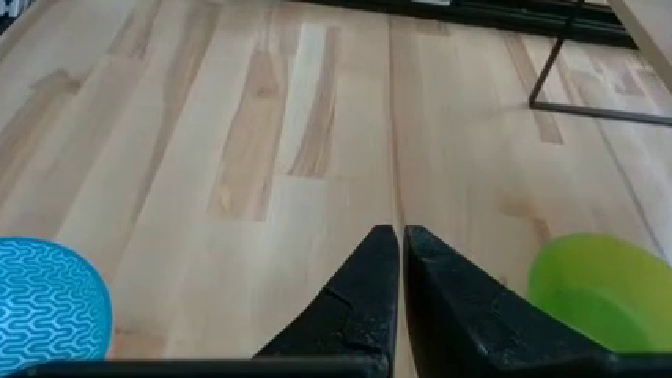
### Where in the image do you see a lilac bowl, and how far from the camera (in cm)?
no lilac bowl visible

### the depth at the green bowl in cm? No need to be exact. Digits only.
34

### Kindly provide the distance between point column 302, row 84 and point column 553, row 161. In cm, please. No need to be exact. Digits only.
24

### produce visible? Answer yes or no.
no

